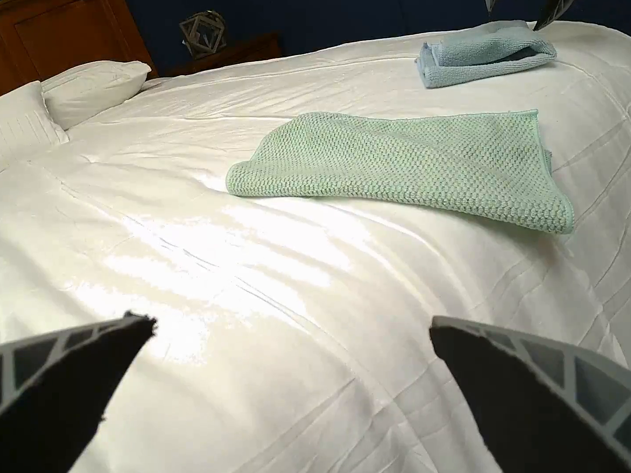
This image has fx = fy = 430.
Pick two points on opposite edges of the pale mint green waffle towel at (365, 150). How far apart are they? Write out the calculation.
True span ≈ 26.7 cm
Edge pixels: (263, 139), (550, 172)
Span in pixels = √((550 - 263)² + (172 - 139)²) = 289 px
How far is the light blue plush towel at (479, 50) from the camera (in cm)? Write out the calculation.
True span ≈ 14.9 cm
Edge pixels: (416, 64), (543, 38)
Span in pixels = √((543 - 416)² + (64 - 38)²) = 130 px
Distance from the camera = focal length · true span / span in pixels = 430 · 14.9 / 130 = 49.3 cm
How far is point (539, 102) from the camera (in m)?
0.395
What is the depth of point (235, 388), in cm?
22.1
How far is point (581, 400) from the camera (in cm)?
6.6
